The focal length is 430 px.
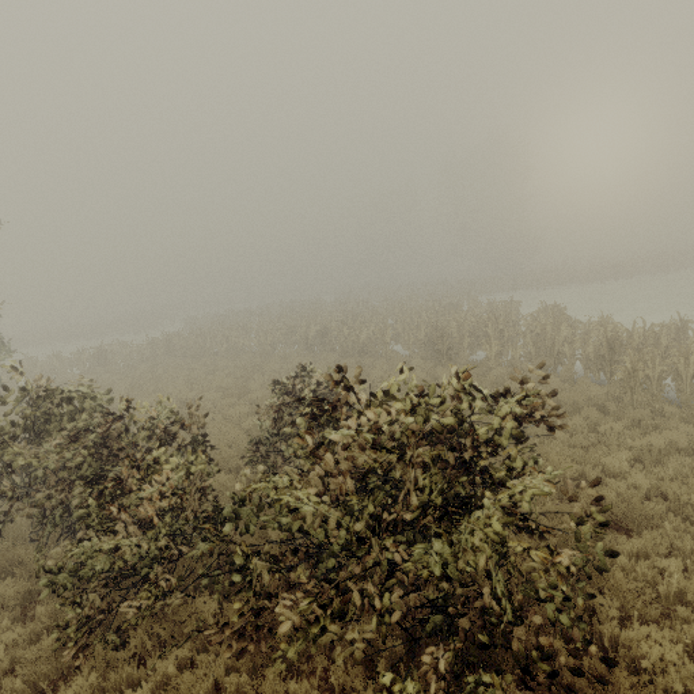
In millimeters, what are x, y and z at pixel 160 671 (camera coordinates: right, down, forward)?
(-2272, 3936, 5579)

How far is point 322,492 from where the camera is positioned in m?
5.01

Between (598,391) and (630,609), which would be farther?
(598,391)

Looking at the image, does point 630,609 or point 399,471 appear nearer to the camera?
point 399,471

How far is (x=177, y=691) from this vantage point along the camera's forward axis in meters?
5.31

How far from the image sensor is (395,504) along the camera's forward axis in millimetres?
5107

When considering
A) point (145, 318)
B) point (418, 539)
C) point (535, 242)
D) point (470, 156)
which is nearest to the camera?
point (418, 539)

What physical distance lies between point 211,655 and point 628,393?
1100cm

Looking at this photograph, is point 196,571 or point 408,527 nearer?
point 408,527

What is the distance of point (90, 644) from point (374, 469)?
4546mm

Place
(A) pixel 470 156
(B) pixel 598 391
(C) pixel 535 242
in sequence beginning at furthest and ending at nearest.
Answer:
(C) pixel 535 242 > (A) pixel 470 156 > (B) pixel 598 391

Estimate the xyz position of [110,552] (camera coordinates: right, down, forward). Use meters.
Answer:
(-3.11, 2.67, 5.91)

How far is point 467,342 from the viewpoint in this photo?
60.5ft

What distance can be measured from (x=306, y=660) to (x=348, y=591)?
212cm

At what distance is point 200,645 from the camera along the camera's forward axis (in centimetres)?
607

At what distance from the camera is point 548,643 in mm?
4255

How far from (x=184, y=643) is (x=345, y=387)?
3.94 meters

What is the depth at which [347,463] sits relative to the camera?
14.1ft

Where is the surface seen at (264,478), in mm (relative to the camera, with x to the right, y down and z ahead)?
(-1008, 1581, 5402)
